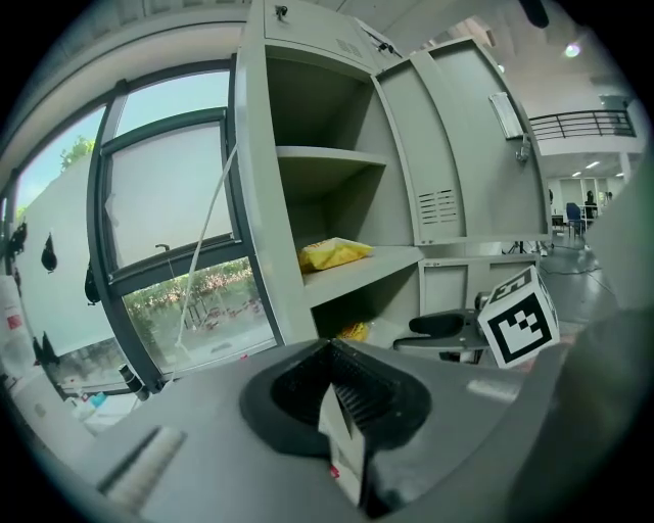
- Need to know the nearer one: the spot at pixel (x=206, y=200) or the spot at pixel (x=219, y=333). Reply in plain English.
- Pretty sure it's the spot at pixel (x=206, y=200).
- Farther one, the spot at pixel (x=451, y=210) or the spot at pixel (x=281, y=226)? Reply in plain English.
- the spot at pixel (x=451, y=210)
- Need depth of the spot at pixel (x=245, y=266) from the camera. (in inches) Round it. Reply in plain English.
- The camera is 32 inches from the spot at pixel (x=245, y=266).
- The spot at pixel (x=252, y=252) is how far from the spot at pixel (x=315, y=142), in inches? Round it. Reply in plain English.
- Best guess: 23 inches.
